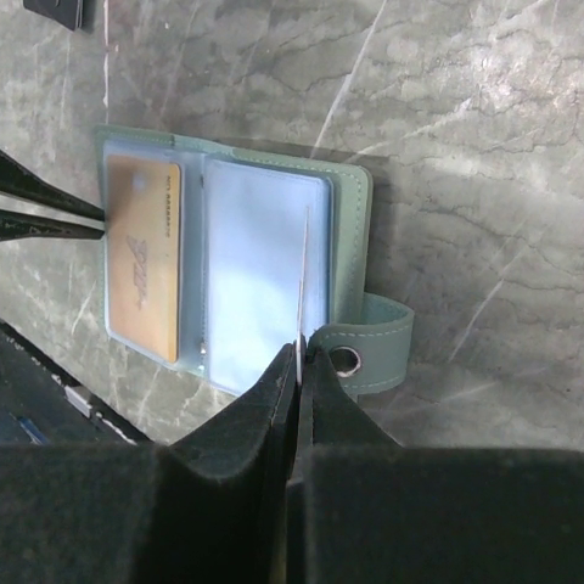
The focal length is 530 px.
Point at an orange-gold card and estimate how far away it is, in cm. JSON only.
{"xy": [145, 181], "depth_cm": 22.2}
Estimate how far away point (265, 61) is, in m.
0.184
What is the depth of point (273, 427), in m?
0.087
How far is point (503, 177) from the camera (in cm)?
14.3
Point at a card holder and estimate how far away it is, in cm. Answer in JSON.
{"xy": [248, 189], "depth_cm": 18.5}
